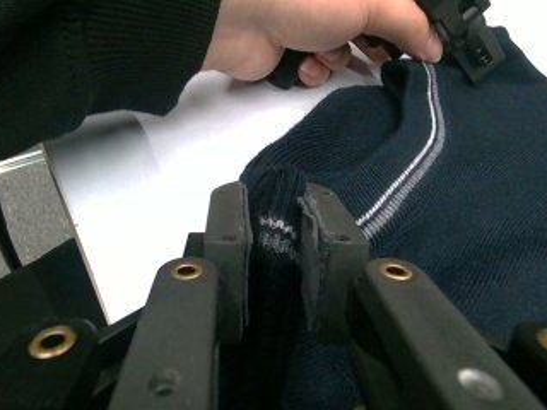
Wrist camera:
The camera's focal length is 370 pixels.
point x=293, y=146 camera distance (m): 0.17
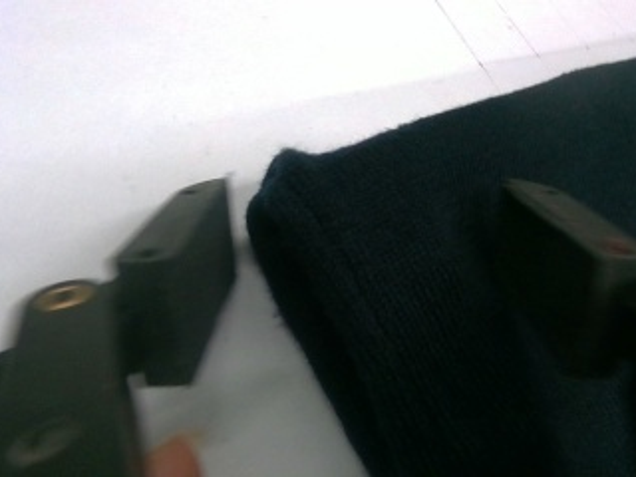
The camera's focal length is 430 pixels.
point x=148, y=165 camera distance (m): 0.11
